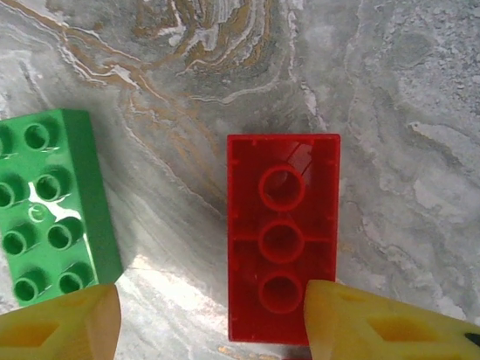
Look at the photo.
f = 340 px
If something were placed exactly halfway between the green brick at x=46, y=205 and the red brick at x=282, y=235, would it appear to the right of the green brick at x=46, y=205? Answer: yes
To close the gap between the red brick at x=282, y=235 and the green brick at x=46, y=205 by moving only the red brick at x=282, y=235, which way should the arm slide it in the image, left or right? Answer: left
